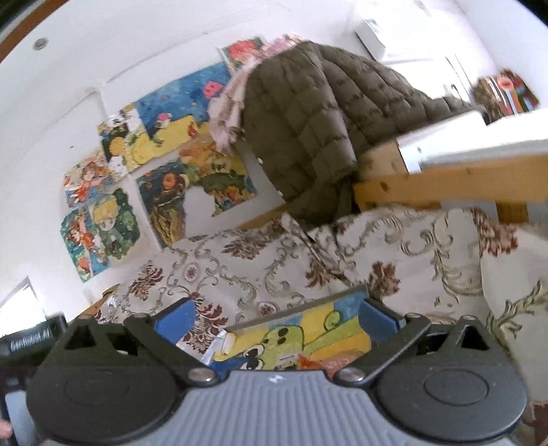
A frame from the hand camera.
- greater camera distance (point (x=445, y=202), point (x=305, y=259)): point (x=305, y=259)
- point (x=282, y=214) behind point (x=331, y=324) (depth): 65.0 centimetres
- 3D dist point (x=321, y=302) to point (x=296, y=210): 47.6 centimetres
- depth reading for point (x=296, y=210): 90.9 centimetres
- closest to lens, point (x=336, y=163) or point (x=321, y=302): point (x=321, y=302)
